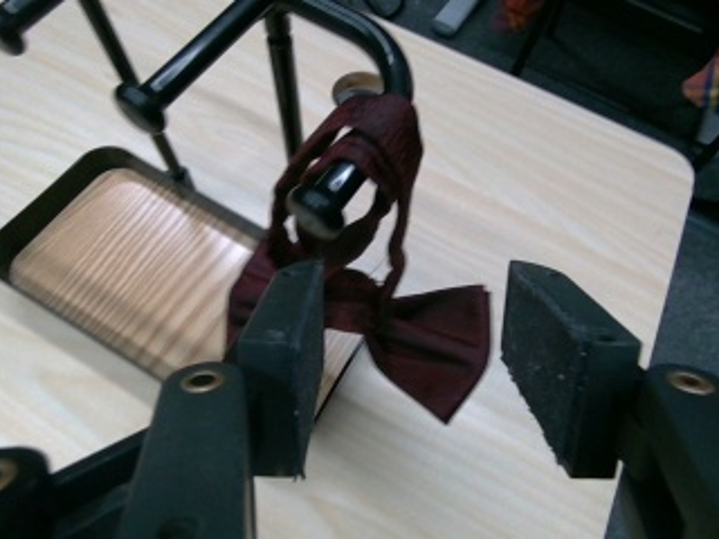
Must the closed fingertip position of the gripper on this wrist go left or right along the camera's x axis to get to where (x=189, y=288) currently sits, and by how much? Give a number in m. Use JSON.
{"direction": "left", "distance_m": 0.109}

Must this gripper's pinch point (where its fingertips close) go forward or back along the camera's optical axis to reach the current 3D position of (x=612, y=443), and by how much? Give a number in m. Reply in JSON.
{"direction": "back", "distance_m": 0.039}

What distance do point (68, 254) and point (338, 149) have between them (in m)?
0.24

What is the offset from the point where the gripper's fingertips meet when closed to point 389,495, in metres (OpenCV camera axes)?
(0.004, 0.109, 0.138)

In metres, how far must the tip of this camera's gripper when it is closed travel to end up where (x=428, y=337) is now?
0.09

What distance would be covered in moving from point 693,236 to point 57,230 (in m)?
1.26

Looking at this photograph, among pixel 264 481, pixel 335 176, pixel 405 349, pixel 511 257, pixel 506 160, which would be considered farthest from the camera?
pixel 506 160

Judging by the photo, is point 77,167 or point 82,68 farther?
point 82,68

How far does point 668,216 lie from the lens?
343 mm

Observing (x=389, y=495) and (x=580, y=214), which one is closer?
(x=389, y=495)

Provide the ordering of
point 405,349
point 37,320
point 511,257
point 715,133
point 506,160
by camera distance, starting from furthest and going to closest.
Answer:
1. point 715,133
2. point 506,160
3. point 511,257
4. point 37,320
5. point 405,349

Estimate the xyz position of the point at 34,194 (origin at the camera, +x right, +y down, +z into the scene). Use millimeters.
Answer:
(-205, -48, 312)

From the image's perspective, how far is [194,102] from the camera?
353mm

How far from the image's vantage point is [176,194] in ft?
1.00

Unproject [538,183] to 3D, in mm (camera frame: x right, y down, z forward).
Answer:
(128, -62, 346)

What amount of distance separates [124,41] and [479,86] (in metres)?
0.28

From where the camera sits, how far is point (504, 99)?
37.9 centimetres

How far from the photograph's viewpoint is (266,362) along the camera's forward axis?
7.0cm

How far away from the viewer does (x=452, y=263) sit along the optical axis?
312 mm

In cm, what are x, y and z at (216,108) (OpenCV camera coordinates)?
(-10.2, -11.5, 35.2)

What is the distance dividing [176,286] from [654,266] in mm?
308

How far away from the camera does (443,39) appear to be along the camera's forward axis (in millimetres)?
1290

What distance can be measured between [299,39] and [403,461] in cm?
32.2

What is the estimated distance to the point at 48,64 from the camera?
0.36m

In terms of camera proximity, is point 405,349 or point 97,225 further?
point 97,225

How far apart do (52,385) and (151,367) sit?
0.05 meters

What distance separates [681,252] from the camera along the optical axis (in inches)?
42.87
